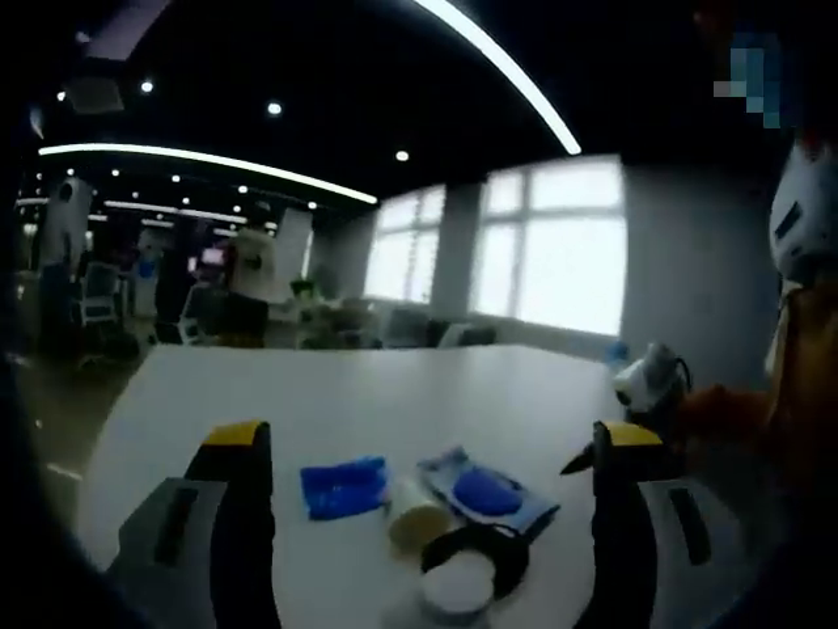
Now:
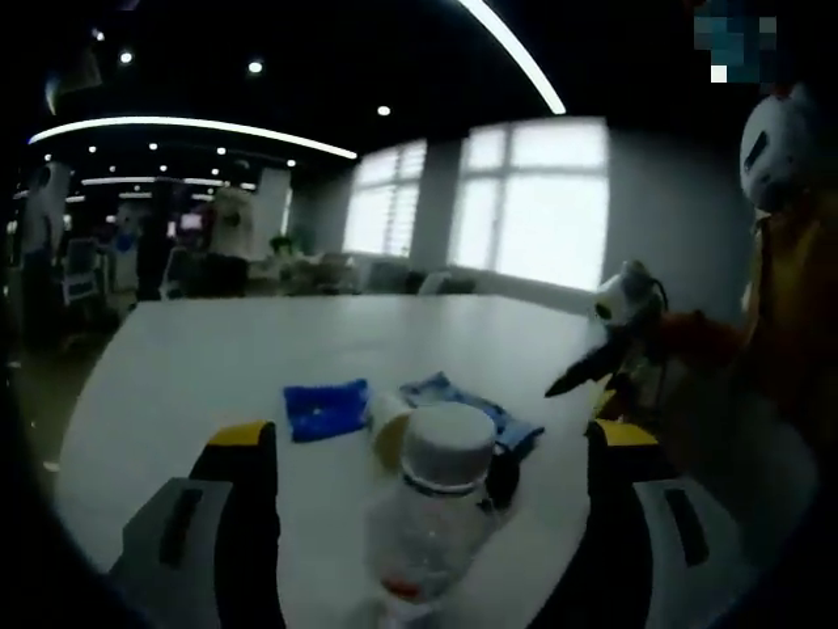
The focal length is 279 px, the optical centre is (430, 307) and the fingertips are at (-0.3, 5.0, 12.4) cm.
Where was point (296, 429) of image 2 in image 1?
[313, 508]
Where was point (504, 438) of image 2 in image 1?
[518, 518]
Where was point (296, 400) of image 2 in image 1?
[313, 479]
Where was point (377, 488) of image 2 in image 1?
[394, 574]
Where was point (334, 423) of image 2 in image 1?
[351, 503]
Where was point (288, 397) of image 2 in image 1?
[305, 477]
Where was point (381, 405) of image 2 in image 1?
[400, 493]
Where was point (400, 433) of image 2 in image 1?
[416, 522]
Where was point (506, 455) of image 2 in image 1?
[516, 539]
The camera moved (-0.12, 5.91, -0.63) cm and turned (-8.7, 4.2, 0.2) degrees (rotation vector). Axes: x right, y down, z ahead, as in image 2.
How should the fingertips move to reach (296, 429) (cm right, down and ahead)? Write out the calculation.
Same point in image 1: (313, 508)
Lens distortion: too large to triangulate
Depth ≈ 28.1 cm
Right of the camera ≈ -15.9 cm
Down from the camera ≈ 14.5 cm
Offset = (right, down, depth) − fingertips = (-15.9, 14.5, 28.1) − (-0.3, 5.0, 12.4) = (-15.6, 9.5, 15.7) cm
Is that point where the fingertips would close? no
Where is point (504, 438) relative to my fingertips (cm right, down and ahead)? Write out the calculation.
Same point in image 1: (518, 518)
Lens distortion: too large to triangulate
Depth ≈ 33.5 cm
Right of the camera ≈ 10.0 cm
Down from the camera ≈ 17.5 cm
Offset = (right, down, depth) − fingertips = (10.0, 17.5, 33.5) − (-0.3, 5.0, 12.4) = (10.3, 12.5, 21.1) cm
Is that point where the fingertips would close? no
